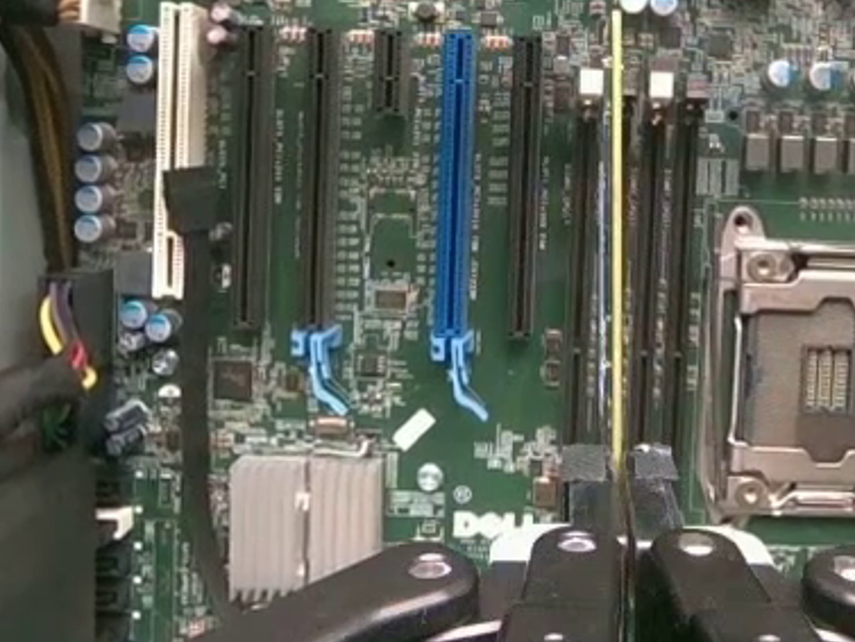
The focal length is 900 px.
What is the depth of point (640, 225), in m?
0.27
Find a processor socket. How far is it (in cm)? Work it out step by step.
Pixel: (826, 348)
Endpoints: (817, 516), (831, 244)
Size in the image = √((831 - 817)² + (516 - 244)²) = 272 px
Physical size ≈ 8.4 cm
Depth = focal length · physical size / size in the image = 900 · 8.4 / 272 = 27.8 cm
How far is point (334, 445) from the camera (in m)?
0.27
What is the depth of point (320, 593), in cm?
9.5
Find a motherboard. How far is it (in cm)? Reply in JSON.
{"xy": [549, 157], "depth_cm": 27.2}
